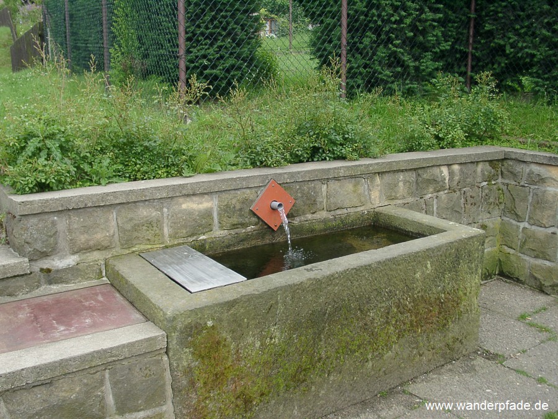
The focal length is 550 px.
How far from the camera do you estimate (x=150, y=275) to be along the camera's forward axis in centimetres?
274

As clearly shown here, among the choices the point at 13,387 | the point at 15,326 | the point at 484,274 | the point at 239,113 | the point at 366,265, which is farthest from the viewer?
the point at 484,274

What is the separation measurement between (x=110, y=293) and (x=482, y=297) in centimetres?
315

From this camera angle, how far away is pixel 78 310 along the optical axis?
2.60 meters

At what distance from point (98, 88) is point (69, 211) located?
1.37 meters

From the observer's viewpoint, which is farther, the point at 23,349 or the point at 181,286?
the point at 181,286

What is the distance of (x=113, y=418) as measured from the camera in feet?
7.41

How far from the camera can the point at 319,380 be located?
9.16 ft

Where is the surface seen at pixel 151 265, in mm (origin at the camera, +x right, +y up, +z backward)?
(-671, -297, -2883)

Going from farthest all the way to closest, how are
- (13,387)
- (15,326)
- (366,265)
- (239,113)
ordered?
(239,113) → (366,265) → (15,326) → (13,387)

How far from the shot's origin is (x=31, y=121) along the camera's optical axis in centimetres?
314

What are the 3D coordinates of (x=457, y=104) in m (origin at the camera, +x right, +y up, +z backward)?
(1.76, 1.03, -5.39)

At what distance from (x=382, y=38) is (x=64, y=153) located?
4.28m

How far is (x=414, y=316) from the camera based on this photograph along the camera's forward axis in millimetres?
3180

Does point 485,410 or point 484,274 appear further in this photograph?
point 484,274

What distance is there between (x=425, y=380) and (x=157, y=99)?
2.67 m

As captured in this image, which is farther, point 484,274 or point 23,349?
point 484,274

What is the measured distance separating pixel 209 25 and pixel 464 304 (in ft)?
13.8

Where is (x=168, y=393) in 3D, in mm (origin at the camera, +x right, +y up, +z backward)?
(-477, -795, -2371)

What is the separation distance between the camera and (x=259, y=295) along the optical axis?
2.53m

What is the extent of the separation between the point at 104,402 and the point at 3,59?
2166cm

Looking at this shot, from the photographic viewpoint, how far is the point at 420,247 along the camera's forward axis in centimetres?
317

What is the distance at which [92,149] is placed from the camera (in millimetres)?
3379
